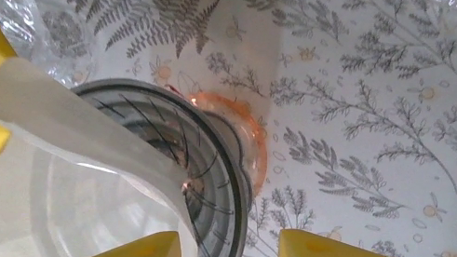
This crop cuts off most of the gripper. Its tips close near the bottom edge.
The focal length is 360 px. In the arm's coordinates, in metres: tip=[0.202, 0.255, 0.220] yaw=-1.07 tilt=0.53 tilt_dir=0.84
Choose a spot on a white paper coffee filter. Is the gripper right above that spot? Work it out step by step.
White paper coffee filter: at (31, 213)
Where the gripper would land: (251, 209)
Offset right in the image ≈ -0.095 m
Offset up in the image ≈ -0.005 m
Image right, in the arm's axes = (cos(yaw), sin(yaw)) = (cos(-1.07), sin(-1.07)) = (0.480, -0.877)
Image up, in the arm's axes = (-sin(yaw), cos(yaw)) = (0.877, 0.480)
Move = offset right * image right + offset up * image up = -0.095 * (0.480, -0.877) + (-0.005) * (0.877, 0.480) = (-0.050, 0.081) m
Goal = tip + move = (0.202, 0.255) + (-0.050, 0.081) = (0.152, 0.336) m
Distance to move = sqrt((-0.050)^2 + 0.081^2) = 0.095 m
Lined up (within 0.02 m)? 0.095 >= 0.02, so no
